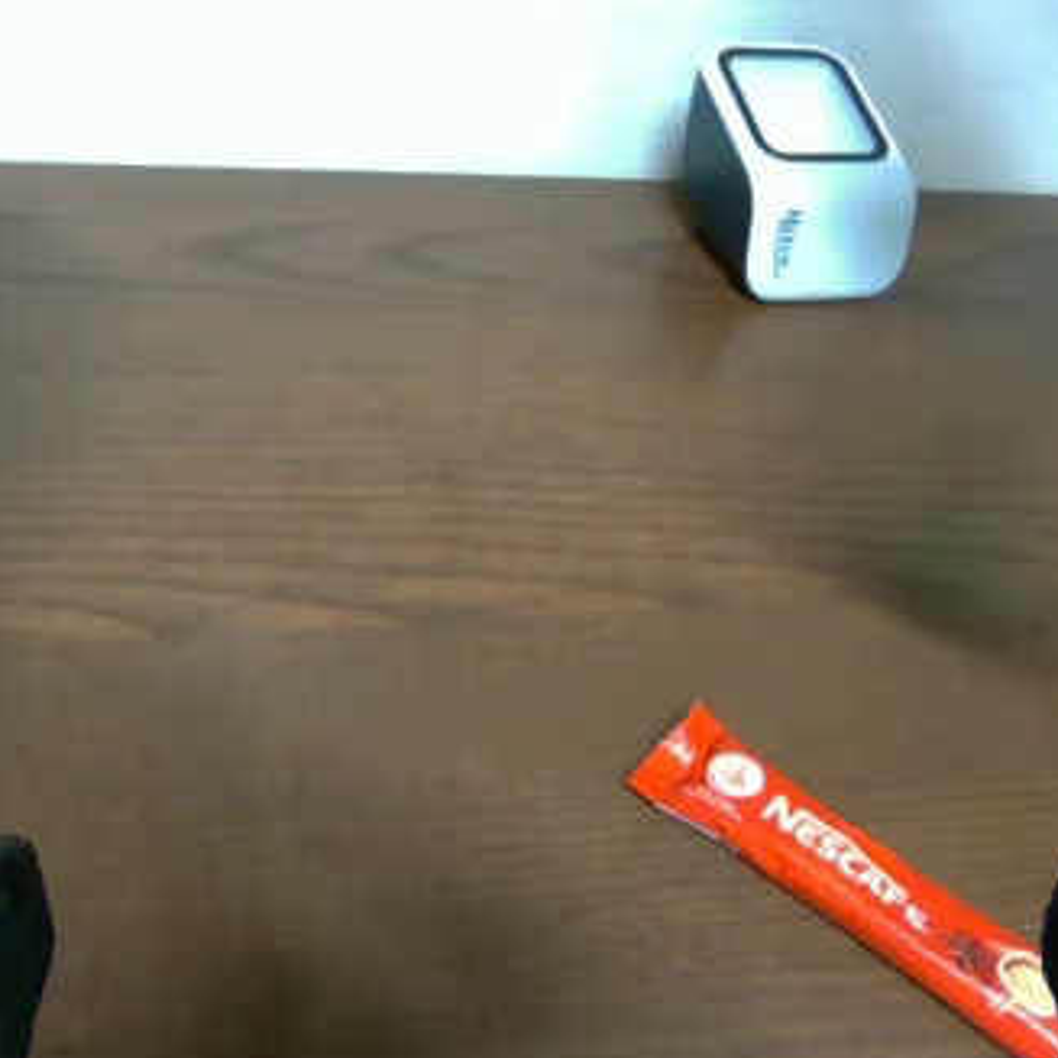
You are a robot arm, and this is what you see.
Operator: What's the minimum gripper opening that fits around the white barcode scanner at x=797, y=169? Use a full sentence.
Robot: The white barcode scanner at x=797, y=169 is roughly 11.6 cm across.
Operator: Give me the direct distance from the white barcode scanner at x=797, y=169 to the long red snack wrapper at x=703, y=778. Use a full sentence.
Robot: As the crow flies, the white barcode scanner at x=797, y=169 to the long red snack wrapper at x=703, y=778 is 31.5 cm.
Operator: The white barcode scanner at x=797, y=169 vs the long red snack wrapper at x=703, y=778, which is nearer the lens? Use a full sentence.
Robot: From the camera's viewpoint, the closer of the white barcode scanner at x=797, y=169 and the long red snack wrapper at x=703, y=778 is the long red snack wrapper.
